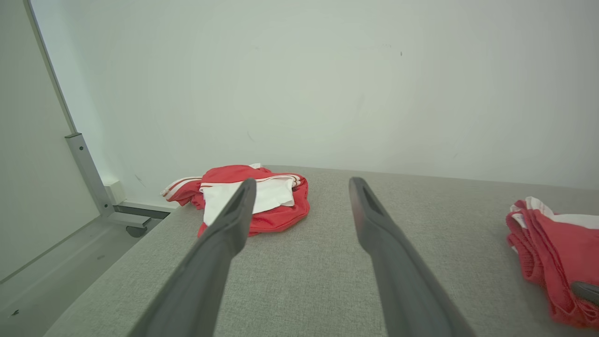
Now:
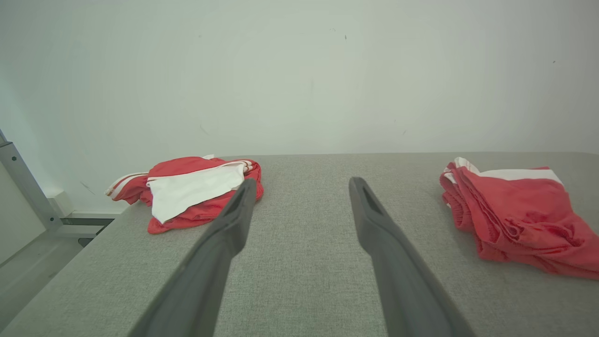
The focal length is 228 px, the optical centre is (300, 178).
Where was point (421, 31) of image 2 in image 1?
[487, 50]
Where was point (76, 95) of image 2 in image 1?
[139, 95]
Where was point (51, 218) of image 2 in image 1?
[106, 204]
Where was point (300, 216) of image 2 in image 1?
[347, 240]
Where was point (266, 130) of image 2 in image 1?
[310, 142]
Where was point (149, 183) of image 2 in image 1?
[202, 189]
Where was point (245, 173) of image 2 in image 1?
[293, 188]
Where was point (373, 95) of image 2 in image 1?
[426, 114]
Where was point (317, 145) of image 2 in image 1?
[360, 161]
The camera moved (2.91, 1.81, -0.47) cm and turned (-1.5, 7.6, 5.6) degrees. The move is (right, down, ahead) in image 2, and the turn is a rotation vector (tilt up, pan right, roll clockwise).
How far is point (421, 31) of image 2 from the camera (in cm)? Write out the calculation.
In image 1: (487, 50)
Lens distortion: too large to triangulate
Estimated depth: about 54.1 cm
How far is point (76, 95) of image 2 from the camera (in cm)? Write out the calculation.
In image 1: (139, 95)
Lens distortion: too large to triangulate
Estimated depth: about 62.8 cm
